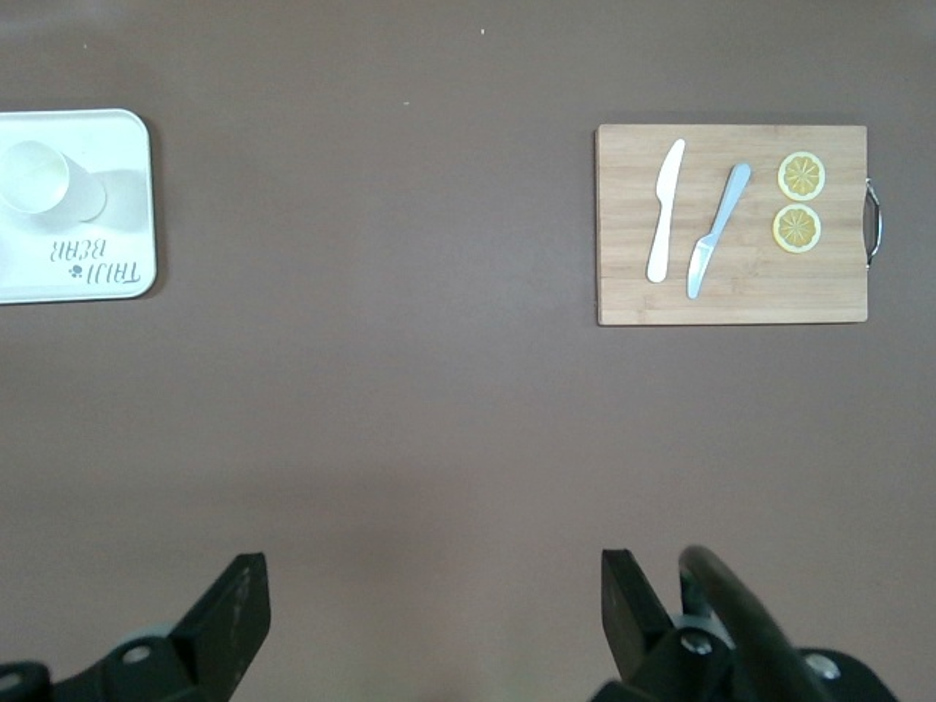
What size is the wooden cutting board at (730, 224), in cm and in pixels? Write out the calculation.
Physical size ≈ 32.5 cm
Endpoints: (597, 224), (862, 224)
Apparent size = 862 − 597 = 265 px
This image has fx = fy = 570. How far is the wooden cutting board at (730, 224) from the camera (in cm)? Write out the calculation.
Distance from the camera = focal length × physical size / apparent size = 570 × 32.5 / 265 = 69.9 cm
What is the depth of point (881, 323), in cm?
69.6
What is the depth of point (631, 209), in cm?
67.4
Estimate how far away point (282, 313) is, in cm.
67.4
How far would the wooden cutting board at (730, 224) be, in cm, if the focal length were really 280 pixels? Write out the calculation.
Distance from the camera = focal length × physical size / apparent size = 280 × 32.5 / 265 = 34.3 cm
